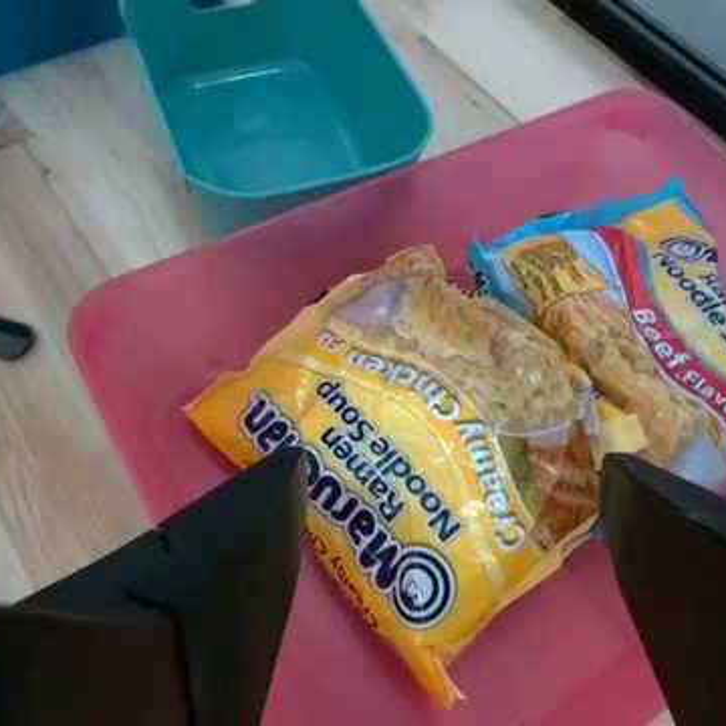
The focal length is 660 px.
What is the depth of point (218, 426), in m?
0.235
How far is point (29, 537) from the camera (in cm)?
23.0
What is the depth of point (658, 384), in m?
0.221
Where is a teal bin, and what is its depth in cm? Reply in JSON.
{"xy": [289, 101], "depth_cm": 34.8}
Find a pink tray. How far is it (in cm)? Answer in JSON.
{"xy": [174, 323], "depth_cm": 23.2}
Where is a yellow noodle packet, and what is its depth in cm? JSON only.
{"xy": [428, 396], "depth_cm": 22.2}
